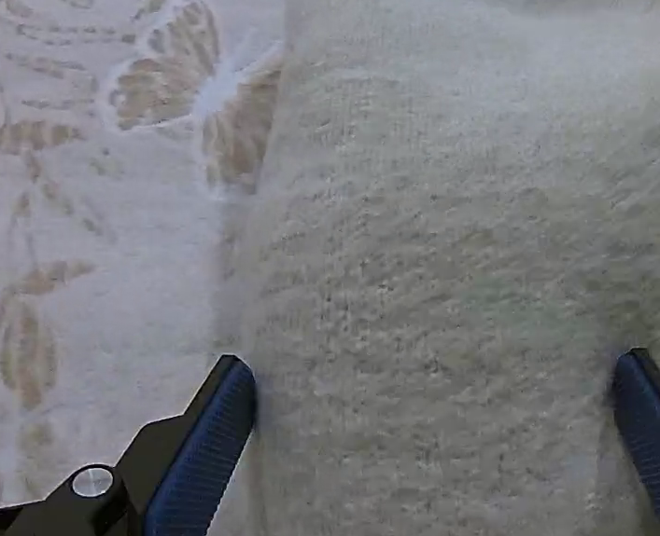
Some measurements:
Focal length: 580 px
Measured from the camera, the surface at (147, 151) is 8 inches away.
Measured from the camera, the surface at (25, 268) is 7 inches away.
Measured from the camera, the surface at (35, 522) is 3 inches away.
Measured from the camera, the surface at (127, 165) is 8 inches away.
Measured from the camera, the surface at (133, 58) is 9 inches away.
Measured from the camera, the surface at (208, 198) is 8 inches away.
